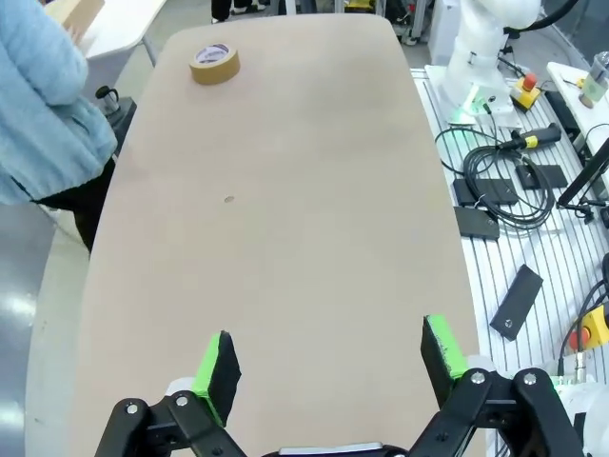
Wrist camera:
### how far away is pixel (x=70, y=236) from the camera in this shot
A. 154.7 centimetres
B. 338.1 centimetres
A

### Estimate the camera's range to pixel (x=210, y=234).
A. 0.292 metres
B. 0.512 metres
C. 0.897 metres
B

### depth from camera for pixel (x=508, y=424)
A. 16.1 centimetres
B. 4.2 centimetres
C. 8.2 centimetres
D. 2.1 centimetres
C

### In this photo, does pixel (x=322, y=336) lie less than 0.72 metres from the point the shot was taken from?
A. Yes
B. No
A

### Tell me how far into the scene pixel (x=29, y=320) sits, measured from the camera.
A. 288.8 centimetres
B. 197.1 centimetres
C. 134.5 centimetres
C

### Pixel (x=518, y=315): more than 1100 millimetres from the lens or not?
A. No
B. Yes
A

